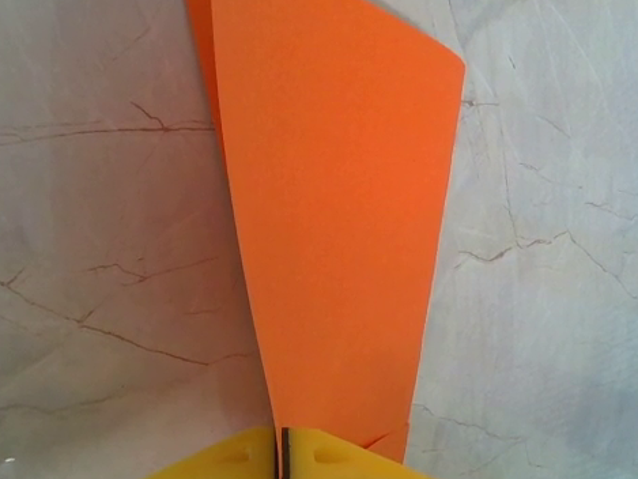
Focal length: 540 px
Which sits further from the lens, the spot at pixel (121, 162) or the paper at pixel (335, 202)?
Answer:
The paper at pixel (335, 202)
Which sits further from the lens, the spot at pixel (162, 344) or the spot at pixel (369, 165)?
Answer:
The spot at pixel (369, 165)
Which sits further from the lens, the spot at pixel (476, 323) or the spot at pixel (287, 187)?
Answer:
The spot at pixel (476, 323)
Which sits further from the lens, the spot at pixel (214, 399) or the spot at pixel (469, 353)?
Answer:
The spot at pixel (469, 353)
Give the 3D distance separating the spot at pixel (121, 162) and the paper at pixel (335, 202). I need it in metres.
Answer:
0.053 meters
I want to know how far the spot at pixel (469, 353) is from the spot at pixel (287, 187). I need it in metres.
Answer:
0.099 meters
